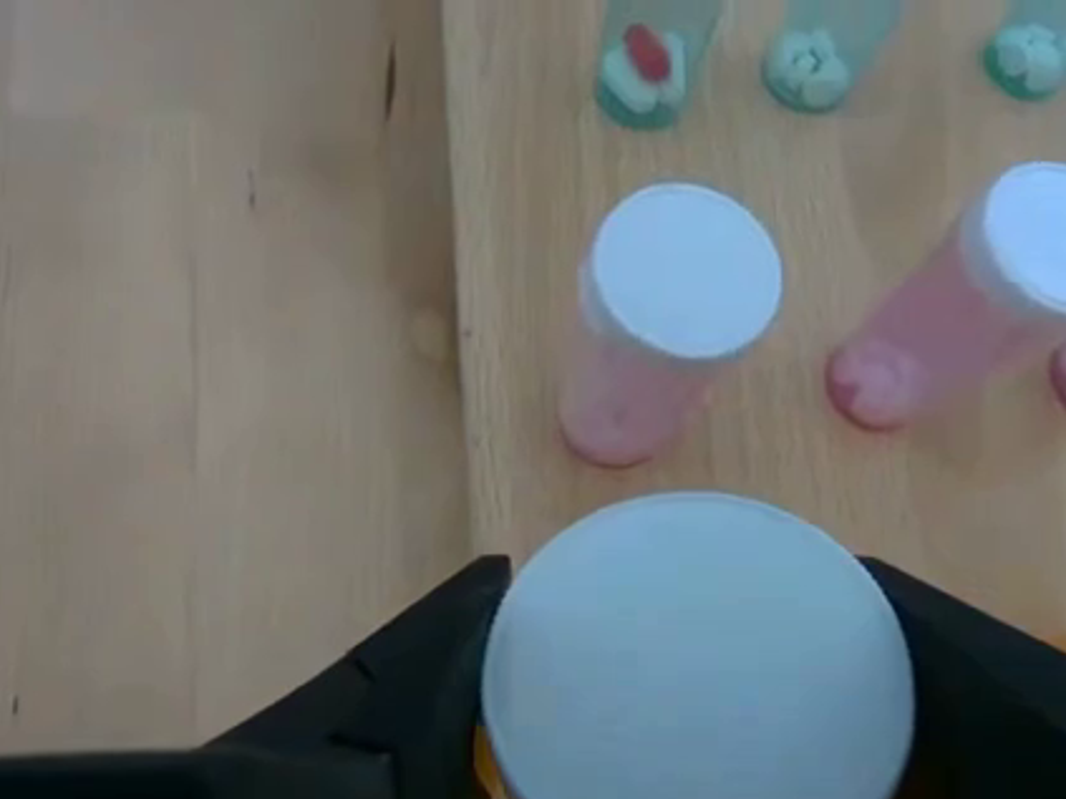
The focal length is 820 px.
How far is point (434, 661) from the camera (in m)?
0.075
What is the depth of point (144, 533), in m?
0.192
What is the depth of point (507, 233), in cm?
17.8
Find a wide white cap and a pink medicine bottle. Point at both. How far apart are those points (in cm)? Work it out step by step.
Wide white cap: at (694, 689), depth ≈ 8.5 cm
Pink medicine bottle: at (1031, 273), depth ≈ 12.0 cm
Offset in the image plane ≈ 7.4 cm
Depth offset = 12.0 − 8.5 = 3.5 cm
Distance = √(offset in the image plane² + depth offset²) = √(7.4² + 3.5²) = 8.2 cm
